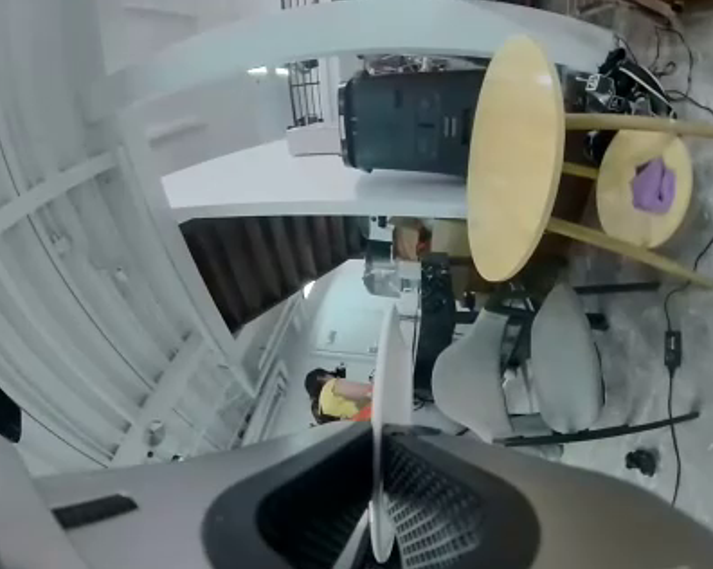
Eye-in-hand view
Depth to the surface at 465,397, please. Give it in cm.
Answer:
~90.6 cm.
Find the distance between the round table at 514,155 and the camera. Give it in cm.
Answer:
~46.2 cm.
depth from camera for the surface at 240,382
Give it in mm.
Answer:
~2663 mm.
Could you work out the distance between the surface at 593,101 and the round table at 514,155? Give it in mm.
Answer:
~618 mm.
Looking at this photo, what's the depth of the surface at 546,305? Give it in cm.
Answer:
~75.2 cm.
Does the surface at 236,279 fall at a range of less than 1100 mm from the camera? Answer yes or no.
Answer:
No.
